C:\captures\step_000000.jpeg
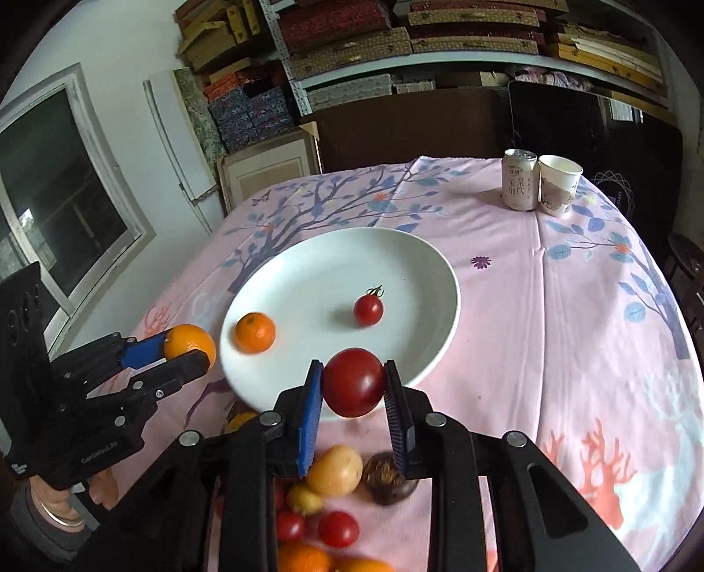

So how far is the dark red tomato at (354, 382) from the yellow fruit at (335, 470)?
around 94 mm
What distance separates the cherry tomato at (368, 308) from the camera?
around 258 mm
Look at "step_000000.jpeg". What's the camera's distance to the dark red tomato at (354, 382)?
around 106 mm
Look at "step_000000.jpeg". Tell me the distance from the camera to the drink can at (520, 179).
around 321 mm
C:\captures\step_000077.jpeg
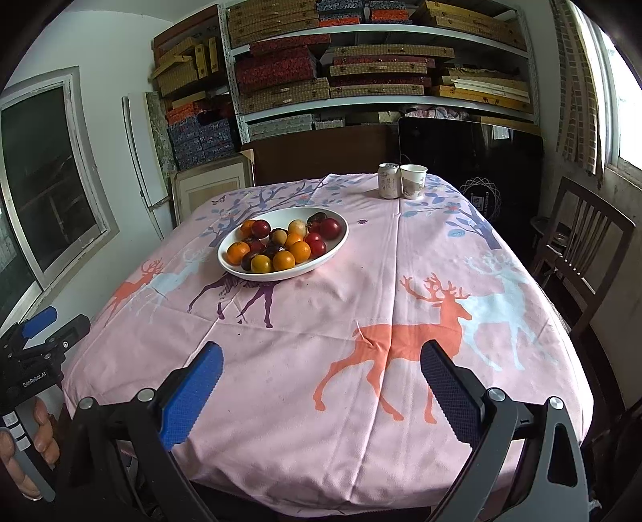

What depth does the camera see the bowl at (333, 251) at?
around 395 mm
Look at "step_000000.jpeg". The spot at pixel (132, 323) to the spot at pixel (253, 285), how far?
around 1157 mm
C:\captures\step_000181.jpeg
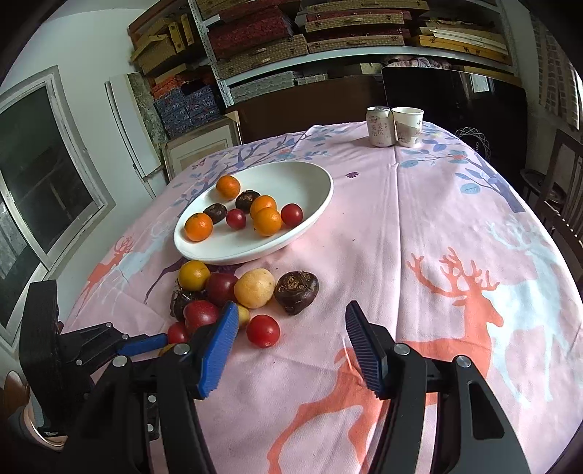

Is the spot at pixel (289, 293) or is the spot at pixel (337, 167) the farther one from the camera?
the spot at pixel (337, 167)
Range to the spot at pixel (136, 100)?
around 1046 mm
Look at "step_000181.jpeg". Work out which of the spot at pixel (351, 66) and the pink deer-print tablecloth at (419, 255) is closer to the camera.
the pink deer-print tablecloth at (419, 255)
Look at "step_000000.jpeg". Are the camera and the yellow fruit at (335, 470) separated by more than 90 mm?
yes
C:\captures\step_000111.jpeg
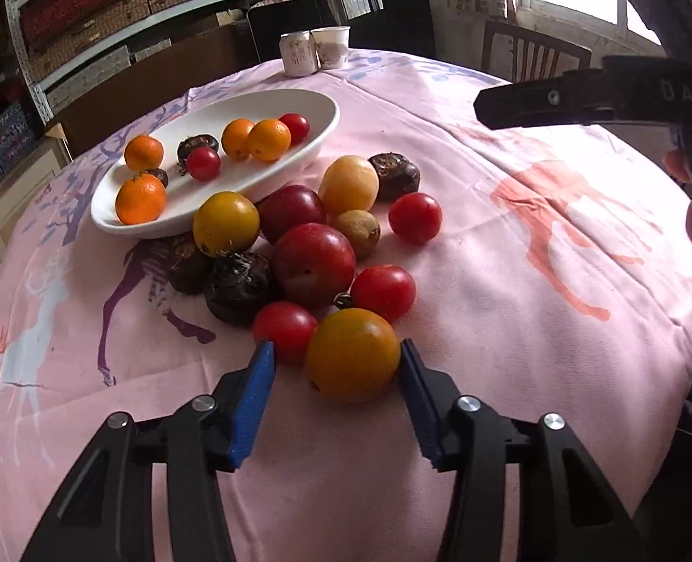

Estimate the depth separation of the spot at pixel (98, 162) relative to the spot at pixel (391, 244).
around 189 mm
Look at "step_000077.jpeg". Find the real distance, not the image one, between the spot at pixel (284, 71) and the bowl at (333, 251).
around 1205 mm
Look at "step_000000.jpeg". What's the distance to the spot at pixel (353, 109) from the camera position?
around 985 mm
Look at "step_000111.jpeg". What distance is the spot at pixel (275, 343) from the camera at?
around 119 mm
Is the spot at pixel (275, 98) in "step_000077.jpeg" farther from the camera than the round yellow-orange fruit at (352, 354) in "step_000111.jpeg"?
yes
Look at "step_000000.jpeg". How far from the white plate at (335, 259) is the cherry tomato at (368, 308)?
around 120 mm
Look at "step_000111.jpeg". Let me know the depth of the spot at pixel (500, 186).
around 198 mm
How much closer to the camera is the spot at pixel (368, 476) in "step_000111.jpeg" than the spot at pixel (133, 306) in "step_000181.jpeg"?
173 mm
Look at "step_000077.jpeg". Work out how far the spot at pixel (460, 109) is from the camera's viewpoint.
around 1092 mm
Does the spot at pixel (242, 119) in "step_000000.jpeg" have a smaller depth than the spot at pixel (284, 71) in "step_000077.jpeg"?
no
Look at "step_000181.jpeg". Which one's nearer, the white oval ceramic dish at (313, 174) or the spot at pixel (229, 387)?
the spot at pixel (229, 387)
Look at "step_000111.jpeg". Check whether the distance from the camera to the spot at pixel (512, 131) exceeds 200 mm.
yes
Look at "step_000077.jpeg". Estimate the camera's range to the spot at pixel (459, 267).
around 366 mm
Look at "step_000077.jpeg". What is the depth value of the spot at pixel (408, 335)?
around 283 mm
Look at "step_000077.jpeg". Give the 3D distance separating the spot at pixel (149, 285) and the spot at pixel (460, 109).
around 1729 mm
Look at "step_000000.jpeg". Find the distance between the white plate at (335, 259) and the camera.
around 354 mm
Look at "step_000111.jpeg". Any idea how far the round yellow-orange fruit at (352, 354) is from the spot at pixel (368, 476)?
around 52 mm
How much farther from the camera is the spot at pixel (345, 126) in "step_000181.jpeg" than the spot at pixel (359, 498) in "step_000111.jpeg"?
513 mm
